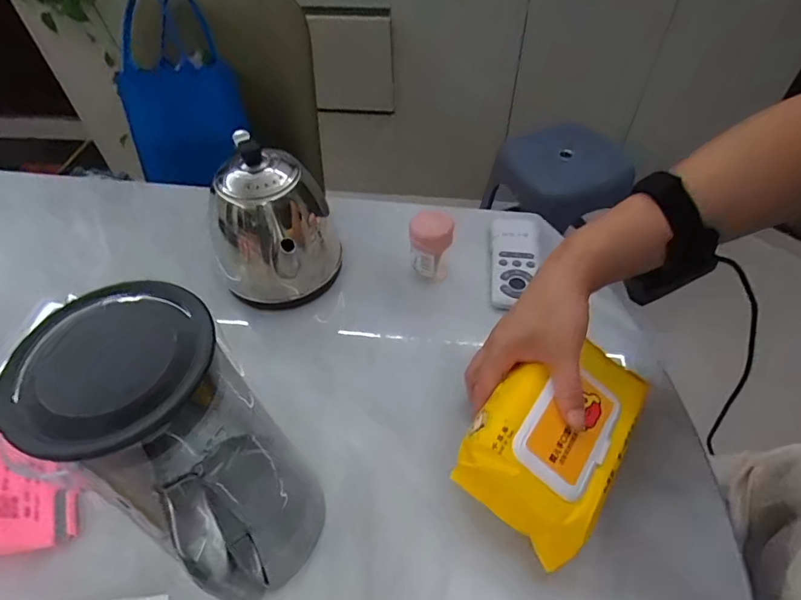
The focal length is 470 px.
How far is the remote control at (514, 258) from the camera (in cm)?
55.4
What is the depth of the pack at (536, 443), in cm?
37.5
